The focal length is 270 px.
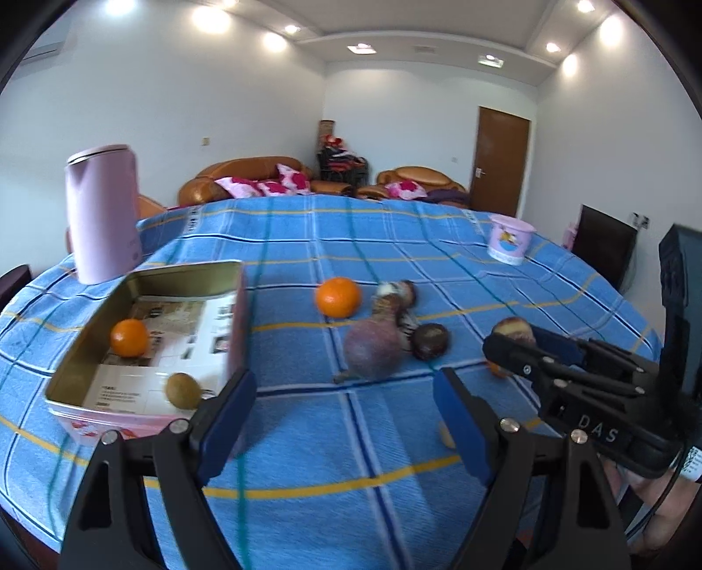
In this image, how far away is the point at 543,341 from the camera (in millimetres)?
151

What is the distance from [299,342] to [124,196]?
0.374 metres

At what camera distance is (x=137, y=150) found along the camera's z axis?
1.481 metres

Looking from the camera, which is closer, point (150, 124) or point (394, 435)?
point (394, 435)

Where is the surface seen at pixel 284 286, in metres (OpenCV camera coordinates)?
(-0.070, -0.017, 0.320)

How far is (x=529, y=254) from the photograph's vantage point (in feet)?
1.575

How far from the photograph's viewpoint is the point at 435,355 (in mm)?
215

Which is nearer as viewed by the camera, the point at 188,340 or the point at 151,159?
the point at 188,340

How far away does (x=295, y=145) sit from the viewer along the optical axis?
3.499 meters

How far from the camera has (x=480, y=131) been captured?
3.170 meters

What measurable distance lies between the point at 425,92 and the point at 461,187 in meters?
1.708

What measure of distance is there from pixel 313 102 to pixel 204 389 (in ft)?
15.356

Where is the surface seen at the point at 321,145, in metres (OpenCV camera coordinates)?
(-0.355, -2.571, 3.924)

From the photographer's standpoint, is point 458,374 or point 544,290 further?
point 544,290

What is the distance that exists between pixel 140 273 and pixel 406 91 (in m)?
4.646

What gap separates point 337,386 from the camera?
0.194 m

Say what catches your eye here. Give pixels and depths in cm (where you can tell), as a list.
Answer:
- blue checked tablecloth [351, 439]: 15.6 cm
- pink cup [510, 239]: 44.3 cm
- open pink tin [191, 322]: 24.3 cm
- brownish-green fruit [183, 389]: 15.0 cm
- pink kettle [103, 213]

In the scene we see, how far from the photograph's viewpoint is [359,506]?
0.115 m
